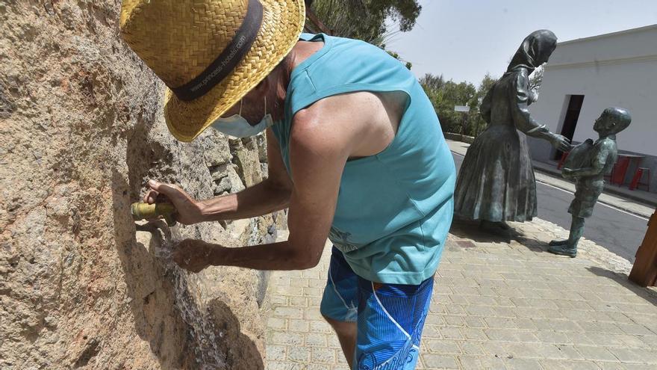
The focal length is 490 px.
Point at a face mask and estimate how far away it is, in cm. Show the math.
Position in the image: (243, 124)
Edges: (212, 127), (273, 120)
Size in the image = sqrt((273 - 212)^2 + (127 - 120)^2) = 61 px
True size: about 13.8 cm
Distance = focal length * true size / size in the image = 490 * 13.8 / 61 = 110.9 cm
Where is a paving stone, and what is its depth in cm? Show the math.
Position in the image: (596, 353)
Edges: (575, 347), (617, 359)
Size in the image = sqrt((617 - 575)^2 + (359 - 347)^2) = 44 px
True size: about 19.6 cm
Distance = focal length * true size / size in the image = 490 * 19.6 / 44 = 218.3 cm
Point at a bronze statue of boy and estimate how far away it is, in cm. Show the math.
Position in the image: (590, 174)
Edges: (561, 253), (614, 107)
Size in the image = sqrt((614 - 561)^2 + (253 - 107)^2) = 155 px
True size: about 105.4 cm
Distance = focal length * true size / size in the image = 490 * 105.4 / 155 = 333.2 cm
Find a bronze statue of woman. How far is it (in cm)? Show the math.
Position in the image: (506, 146)
Edges: (485, 229), (536, 31)
Size in the image = sqrt((536 - 485)^2 + (229 - 31)^2) = 204 px
True size: about 148.3 cm
Distance = focal length * true size / size in the image = 490 * 148.3 / 204 = 356.2 cm
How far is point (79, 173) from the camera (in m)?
0.998
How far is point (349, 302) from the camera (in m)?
1.517
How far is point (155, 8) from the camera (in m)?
0.903
